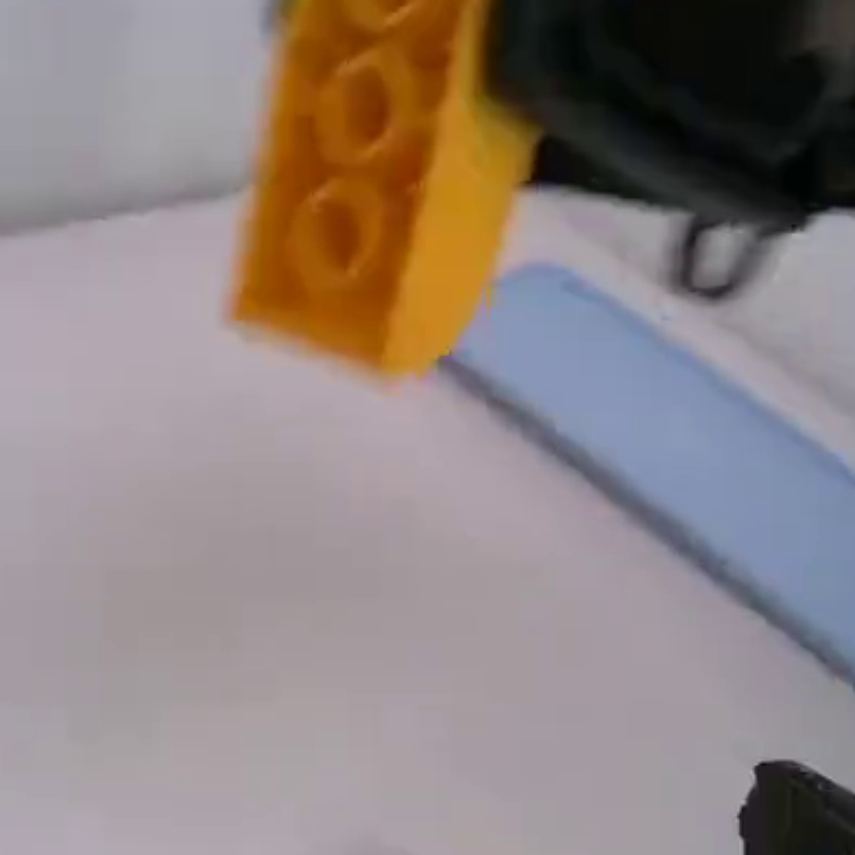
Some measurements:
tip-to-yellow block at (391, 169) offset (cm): 0.8 right / 6.2 up / 6.2 forward
